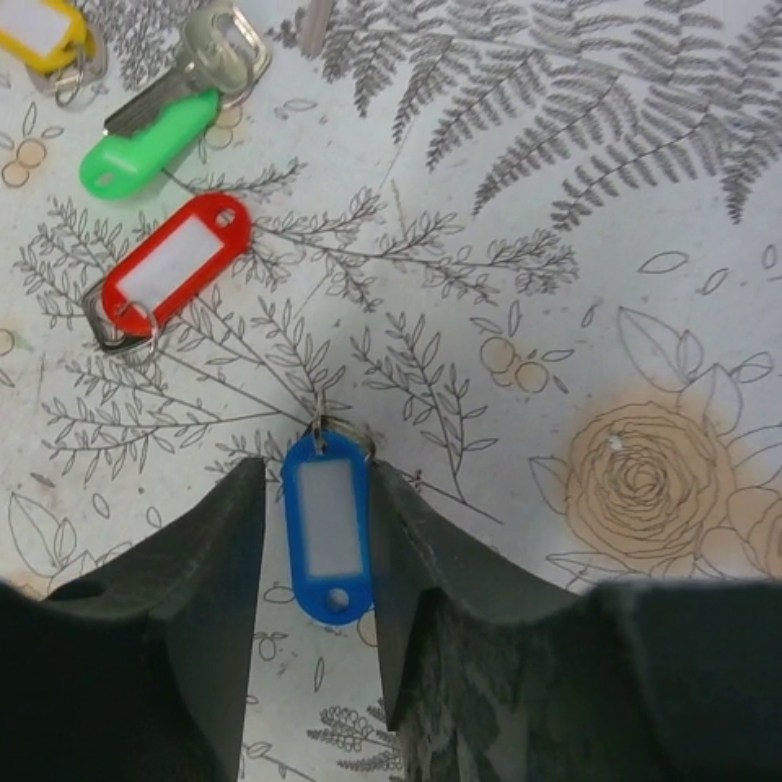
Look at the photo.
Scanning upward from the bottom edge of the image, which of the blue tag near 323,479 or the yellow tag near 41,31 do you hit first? the blue tag
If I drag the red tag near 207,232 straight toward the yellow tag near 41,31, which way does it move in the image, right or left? left
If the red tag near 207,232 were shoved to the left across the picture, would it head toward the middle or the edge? the edge
